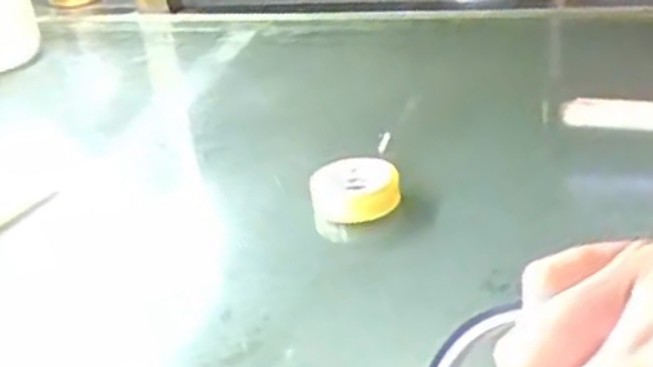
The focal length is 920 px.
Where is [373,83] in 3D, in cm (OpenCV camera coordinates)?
(3.1, -6.5, 60.0)

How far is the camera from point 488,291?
1.284 ft

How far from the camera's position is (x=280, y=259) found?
0.438 m

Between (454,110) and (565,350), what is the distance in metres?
0.355

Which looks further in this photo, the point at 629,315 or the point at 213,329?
the point at 213,329

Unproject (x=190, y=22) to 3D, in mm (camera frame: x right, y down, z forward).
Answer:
(-111, -132, 757)

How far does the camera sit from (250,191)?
0.487 m

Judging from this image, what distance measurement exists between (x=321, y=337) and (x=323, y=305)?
0.025 m

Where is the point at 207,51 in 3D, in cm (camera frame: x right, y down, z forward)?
(-9.0, -9.9, 69.7)

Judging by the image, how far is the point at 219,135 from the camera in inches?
21.84

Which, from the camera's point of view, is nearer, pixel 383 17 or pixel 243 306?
pixel 243 306

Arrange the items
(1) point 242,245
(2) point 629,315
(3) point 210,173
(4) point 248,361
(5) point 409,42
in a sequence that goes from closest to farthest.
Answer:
(2) point 629,315
(4) point 248,361
(1) point 242,245
(3) point 210,173
(5) point 409,42

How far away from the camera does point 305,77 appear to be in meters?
0.631

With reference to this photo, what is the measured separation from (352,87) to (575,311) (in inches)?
15.84

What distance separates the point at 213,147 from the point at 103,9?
36.0 centimetres

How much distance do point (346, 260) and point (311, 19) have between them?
347mm

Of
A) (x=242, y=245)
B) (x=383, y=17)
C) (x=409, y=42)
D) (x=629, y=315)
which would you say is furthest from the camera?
(x=383, y=17)

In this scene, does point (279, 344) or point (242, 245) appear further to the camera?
point (242, 245)

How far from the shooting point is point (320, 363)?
0.360 metres

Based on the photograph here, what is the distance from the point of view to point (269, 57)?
669mm

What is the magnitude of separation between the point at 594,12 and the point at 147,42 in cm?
34.9

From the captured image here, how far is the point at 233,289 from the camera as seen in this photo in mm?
409

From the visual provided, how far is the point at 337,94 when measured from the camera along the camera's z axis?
0.599 meters
